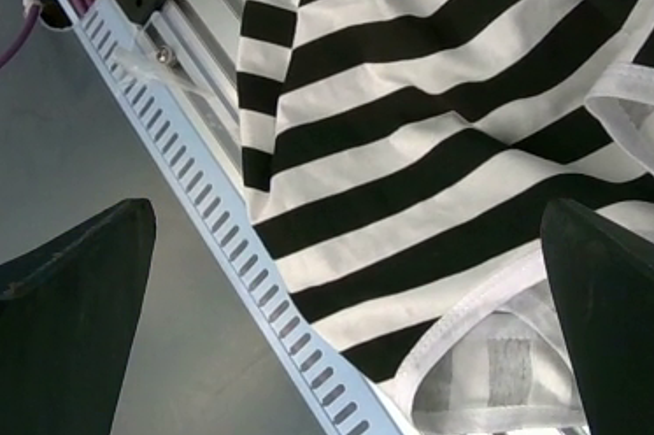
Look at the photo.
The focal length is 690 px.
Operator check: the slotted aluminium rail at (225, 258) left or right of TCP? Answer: left
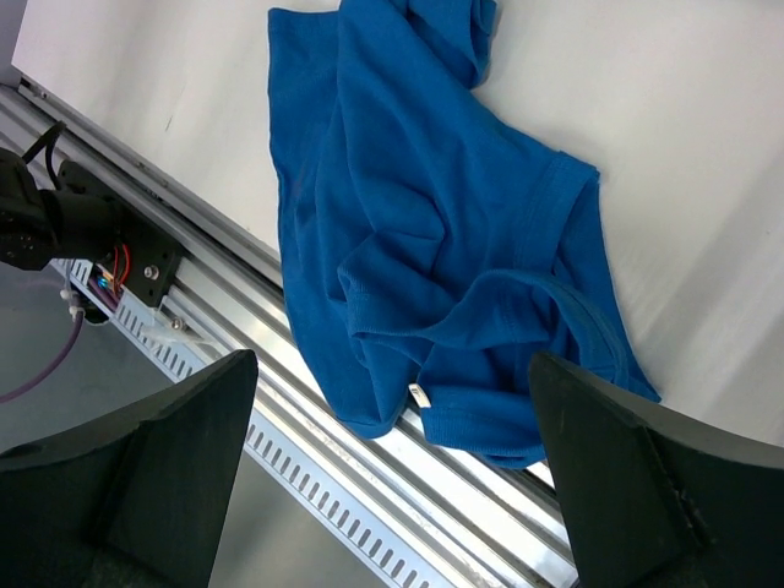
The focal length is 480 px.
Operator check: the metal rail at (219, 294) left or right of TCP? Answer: left
